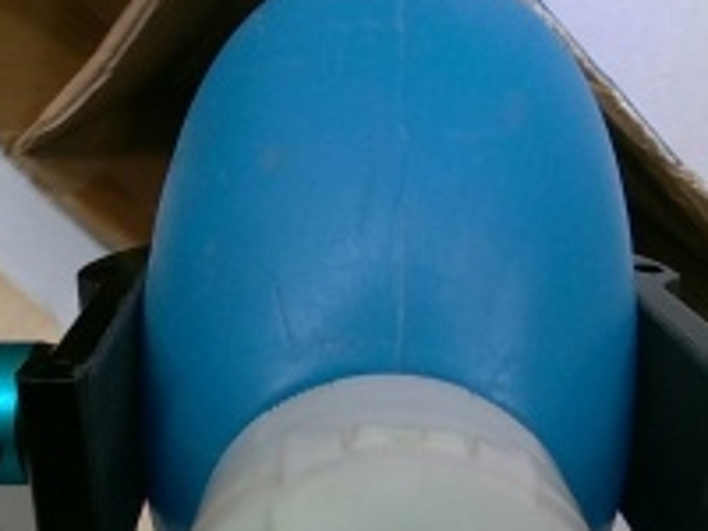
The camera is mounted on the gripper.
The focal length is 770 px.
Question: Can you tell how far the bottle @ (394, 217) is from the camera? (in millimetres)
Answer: ~82 mm

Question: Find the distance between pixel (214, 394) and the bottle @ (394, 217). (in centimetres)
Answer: ~2.7 cm

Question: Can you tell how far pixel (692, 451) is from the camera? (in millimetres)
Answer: ~84 mm

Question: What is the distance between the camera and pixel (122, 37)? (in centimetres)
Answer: ~15.2 cm

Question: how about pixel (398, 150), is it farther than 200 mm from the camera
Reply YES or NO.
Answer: NO

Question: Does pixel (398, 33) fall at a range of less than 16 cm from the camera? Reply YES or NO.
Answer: YES

